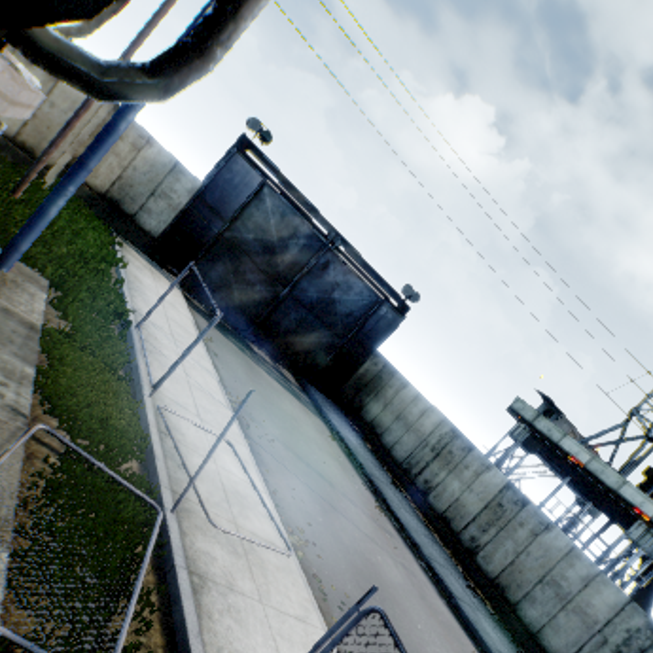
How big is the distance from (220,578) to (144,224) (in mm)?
19236

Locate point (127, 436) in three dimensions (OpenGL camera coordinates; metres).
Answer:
(-3.22, -1.85, -9.95)

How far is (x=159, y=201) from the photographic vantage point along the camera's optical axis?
24.9 metres

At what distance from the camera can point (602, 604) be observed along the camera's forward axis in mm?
16136

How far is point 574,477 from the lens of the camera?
30.9 m

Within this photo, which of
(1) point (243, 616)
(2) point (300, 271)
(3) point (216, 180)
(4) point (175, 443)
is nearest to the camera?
(1) point (243, 616)

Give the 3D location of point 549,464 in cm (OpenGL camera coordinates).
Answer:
(1315, -818, -3398)

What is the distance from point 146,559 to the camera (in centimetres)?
716

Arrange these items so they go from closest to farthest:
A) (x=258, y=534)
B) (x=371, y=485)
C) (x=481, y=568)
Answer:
(x=258, y=534)
(x=481, y=568)
(x=371, y=485)

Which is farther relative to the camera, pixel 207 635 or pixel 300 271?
pixel 300 271

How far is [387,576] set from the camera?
46.2ft

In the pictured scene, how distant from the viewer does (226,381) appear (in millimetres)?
18644

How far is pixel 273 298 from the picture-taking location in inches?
1096

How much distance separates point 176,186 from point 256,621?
65.8ft

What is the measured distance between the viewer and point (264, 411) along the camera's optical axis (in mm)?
18973

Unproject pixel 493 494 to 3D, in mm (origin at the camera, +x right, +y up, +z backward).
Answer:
(6138, -6229, -21212)

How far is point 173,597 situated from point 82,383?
4.49 m

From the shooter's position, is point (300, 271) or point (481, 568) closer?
point (481, 568)

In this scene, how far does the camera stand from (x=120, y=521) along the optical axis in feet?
25.1

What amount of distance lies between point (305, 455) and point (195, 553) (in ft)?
33.4

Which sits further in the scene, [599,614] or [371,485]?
[371,485]

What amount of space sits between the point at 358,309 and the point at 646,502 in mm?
15909

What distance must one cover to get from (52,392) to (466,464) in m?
17.3
